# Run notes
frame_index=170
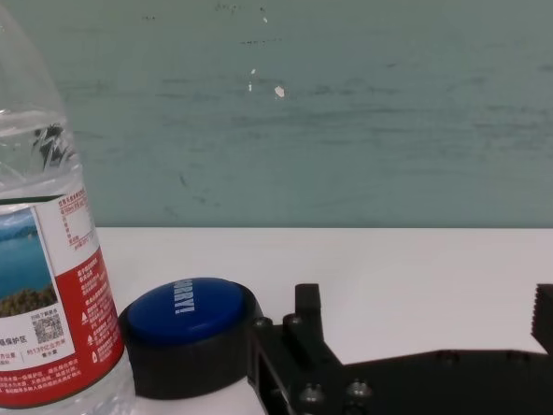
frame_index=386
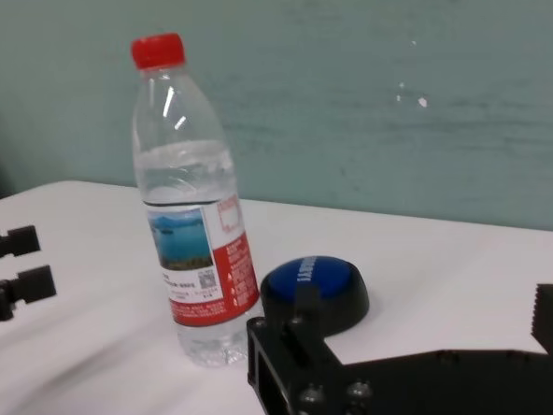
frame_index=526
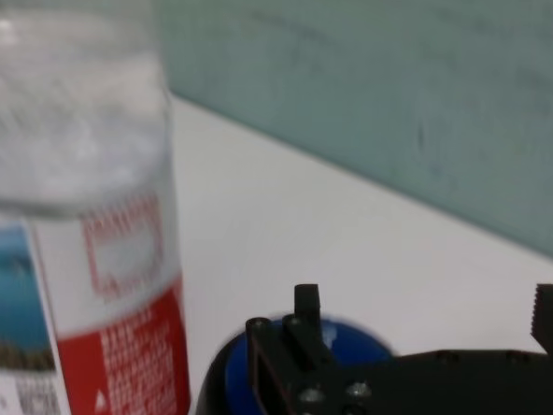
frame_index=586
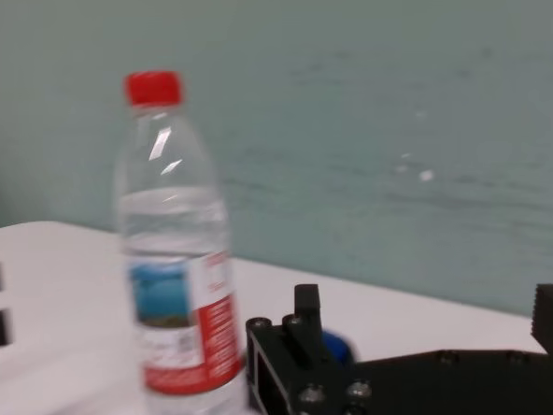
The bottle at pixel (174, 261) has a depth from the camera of 31.8 centimeters.
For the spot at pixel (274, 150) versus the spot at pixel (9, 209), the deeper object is the spot at pixel (9, 209).
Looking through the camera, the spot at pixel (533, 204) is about 47.8 centimeters away.
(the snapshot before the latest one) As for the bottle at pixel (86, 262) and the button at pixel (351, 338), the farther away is the button.
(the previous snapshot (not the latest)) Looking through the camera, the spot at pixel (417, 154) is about 40.6 centimeters away.
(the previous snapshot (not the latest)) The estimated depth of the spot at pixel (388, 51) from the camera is 40.0 centimeters.
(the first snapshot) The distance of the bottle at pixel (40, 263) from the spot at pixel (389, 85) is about 31.6 centimeters.
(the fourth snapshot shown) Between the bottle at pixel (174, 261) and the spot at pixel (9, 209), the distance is 91.2 centimeters.
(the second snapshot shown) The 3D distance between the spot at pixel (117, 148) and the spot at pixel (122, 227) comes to 23.0 centimeters.
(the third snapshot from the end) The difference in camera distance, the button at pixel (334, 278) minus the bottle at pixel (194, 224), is 6.2 centimeters.
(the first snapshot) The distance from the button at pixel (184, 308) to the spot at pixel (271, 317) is 7.9 centimeters.
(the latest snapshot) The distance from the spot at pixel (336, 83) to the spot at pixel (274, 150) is 11.5 centimeters.
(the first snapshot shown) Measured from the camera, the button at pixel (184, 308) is 30.4 centimeters away.
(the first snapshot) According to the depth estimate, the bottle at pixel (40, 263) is 22.5 centimeters from the camera.
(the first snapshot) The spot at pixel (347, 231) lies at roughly 49.1 centimeters from the camera.
